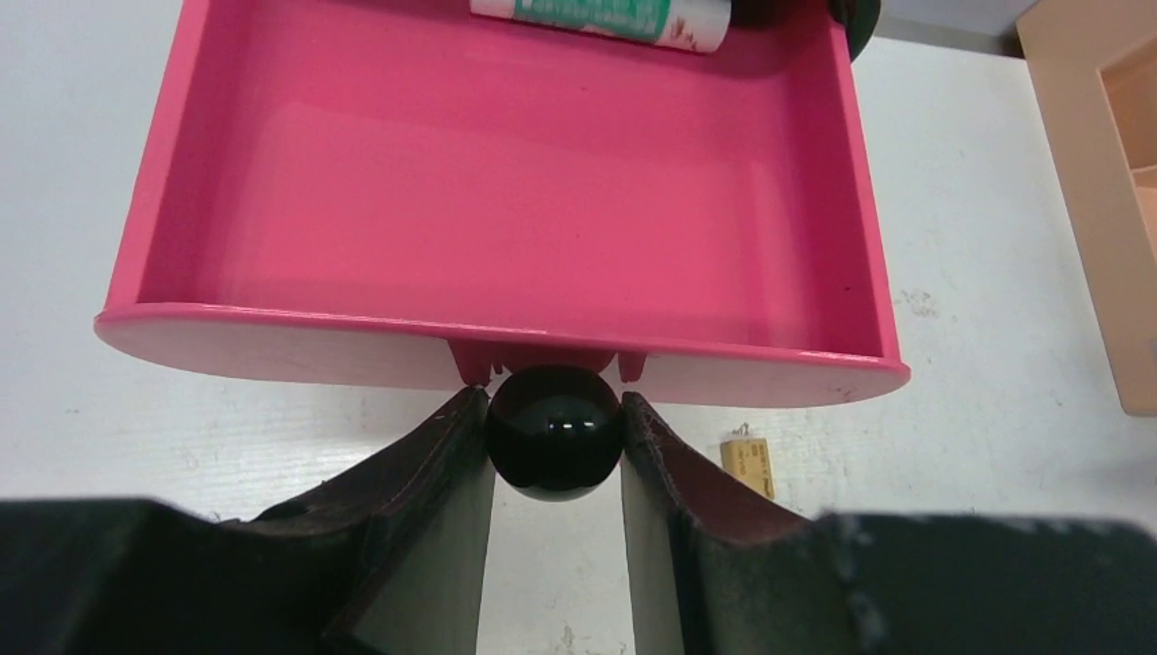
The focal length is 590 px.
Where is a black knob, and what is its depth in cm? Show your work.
Location: (555, 415)
Endpoints: (554, 366), (554, 500)
Span in the image = 500 - 366 = 134 px
Actual span ~ 2.9 cm
Depth = focal length * actual span / span in the image = 590 * 2.9 / 134 = 12.8 cm
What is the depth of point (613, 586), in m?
0.285
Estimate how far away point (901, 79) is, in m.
0.426
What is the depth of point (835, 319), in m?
0.163
